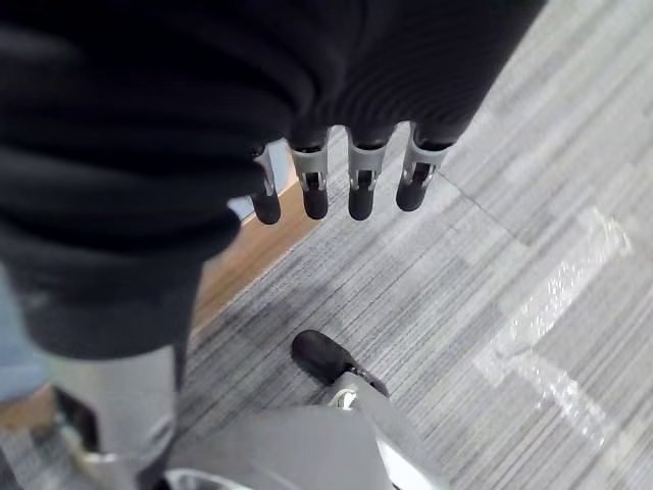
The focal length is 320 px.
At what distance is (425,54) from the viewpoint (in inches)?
2.48

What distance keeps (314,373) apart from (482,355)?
267 mm

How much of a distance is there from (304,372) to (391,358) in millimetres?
143

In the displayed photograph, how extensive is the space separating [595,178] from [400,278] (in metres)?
0.363

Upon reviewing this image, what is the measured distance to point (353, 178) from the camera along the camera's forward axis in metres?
0.170

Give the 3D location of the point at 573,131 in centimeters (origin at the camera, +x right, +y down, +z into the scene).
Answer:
(45.5, -22.2, 55.5)

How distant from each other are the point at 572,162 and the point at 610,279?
0.660 feet

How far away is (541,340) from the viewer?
50.5 cm

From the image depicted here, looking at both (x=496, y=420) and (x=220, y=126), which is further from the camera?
(x=496, y=420)

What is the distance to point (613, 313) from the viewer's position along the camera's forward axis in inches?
19.60

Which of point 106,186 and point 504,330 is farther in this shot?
point 504,330

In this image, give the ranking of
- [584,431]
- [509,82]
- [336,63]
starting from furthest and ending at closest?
[509,82]
[584,431]
[336,63]

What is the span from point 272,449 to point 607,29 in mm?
885

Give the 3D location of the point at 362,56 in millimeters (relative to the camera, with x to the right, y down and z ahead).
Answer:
(10, -39, 62)

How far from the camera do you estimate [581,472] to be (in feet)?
1.500

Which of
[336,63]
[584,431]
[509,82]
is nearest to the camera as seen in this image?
[336,63]

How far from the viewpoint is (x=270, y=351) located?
1.759 feet

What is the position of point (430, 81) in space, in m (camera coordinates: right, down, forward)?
(0.026, -0.039, 0.071)

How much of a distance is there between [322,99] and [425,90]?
0.081 feet

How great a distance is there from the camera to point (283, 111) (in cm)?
6.3

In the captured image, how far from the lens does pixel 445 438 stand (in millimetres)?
487

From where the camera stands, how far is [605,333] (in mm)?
494
